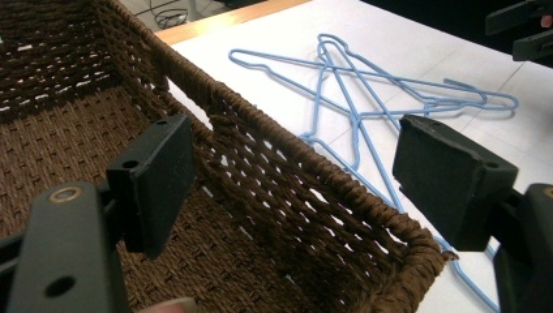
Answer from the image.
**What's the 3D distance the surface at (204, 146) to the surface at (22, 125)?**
8.6 in

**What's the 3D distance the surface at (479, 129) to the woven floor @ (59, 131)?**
18.7 in

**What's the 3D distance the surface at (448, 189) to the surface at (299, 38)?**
17.5 in

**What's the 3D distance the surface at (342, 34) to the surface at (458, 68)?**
7.7 in

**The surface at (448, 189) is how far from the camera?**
3.4 in

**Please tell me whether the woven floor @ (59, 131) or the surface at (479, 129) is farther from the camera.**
the surface at (479, 129)

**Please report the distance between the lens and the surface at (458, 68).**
17.4 in

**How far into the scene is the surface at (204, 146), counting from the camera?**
8.7 in

